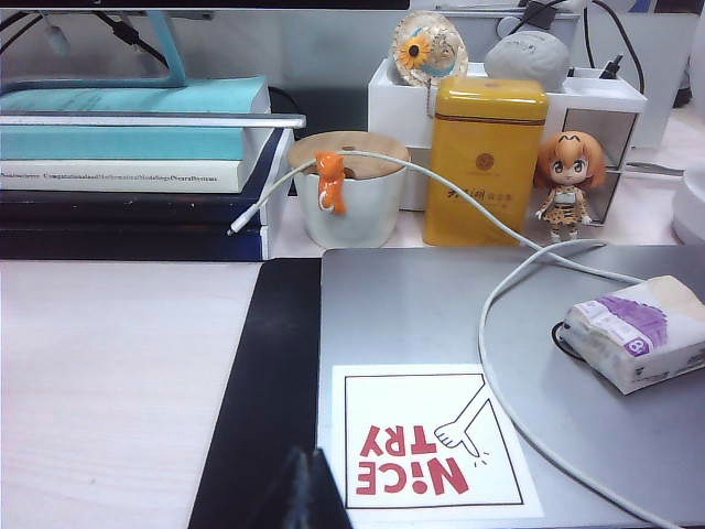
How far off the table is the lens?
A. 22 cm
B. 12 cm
A

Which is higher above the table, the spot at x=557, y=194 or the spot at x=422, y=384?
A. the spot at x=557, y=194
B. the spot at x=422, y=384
A

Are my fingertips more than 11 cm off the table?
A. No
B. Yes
B

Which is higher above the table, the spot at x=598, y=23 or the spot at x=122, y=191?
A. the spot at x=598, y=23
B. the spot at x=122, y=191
A

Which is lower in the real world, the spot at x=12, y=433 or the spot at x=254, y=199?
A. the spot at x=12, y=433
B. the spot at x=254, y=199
A

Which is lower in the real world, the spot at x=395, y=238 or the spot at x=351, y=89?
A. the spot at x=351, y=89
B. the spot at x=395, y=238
B

